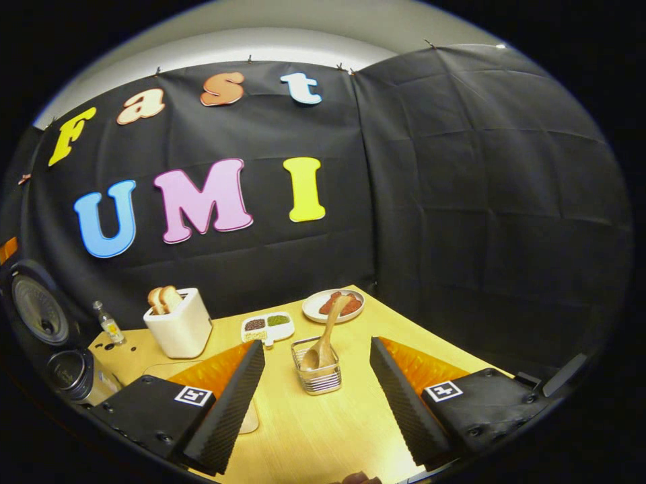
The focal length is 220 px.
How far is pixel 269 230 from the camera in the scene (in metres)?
0.851

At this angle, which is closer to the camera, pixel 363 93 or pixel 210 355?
pixel 210 355

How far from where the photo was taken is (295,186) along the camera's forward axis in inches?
35.01

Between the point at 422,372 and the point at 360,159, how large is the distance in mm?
1130

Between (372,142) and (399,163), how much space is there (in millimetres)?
214

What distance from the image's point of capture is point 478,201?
2.241 feet

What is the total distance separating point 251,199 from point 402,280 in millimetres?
850

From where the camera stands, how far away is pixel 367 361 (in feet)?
1.298

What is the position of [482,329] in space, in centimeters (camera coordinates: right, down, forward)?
(73.5, 44.2, 69.4)

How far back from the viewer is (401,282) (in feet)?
3.476

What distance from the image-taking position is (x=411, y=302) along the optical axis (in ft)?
3.352

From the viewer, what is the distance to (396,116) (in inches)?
34.23

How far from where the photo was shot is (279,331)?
54.9 centimetres

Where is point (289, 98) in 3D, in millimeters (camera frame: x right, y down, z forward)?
(-153, -810, 829)

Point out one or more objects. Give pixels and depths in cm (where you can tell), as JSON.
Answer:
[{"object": "small bottle", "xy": [110, 327]}, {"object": "wire chopstick holder", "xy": [319, 378]}, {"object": "divided seasoning dish", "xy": [266, 326], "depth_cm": 58.2}, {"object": "white vessel", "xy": [249, 420]}, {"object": "white toaster", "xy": [178, 330], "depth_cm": 40.4}, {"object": "yellow table", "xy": [313, 430]}]

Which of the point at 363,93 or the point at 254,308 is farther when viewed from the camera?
the point at 363,93

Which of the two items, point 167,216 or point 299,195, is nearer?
point 167,216

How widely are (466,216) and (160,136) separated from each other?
51.79 inches
